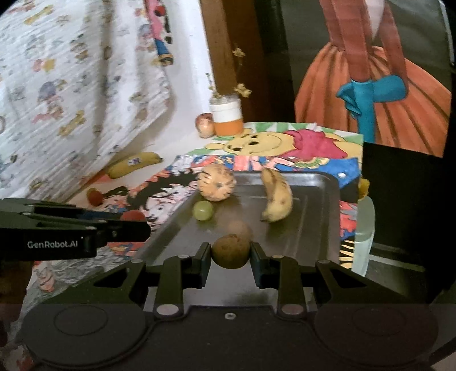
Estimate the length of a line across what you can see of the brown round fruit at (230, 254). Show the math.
Actual size ≈ 2.4 cm
Edge pixels: (230, 234), (230, 268)
Apparent size = 268 − 234 = 34 px
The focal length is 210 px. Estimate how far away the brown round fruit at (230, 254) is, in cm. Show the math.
Depth = focal length × actual size ÷ apparent size = 210 × 2.4 ÷ 34 = 14.8 cm
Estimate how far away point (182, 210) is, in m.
0.284
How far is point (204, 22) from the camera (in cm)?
47.9
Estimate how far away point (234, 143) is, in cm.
51.0
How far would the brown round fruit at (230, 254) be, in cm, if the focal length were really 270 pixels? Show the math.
Depth = focal length × actual size ÷ apparent size = 270 × 2.4 ÷ 34 = 19.1 cm
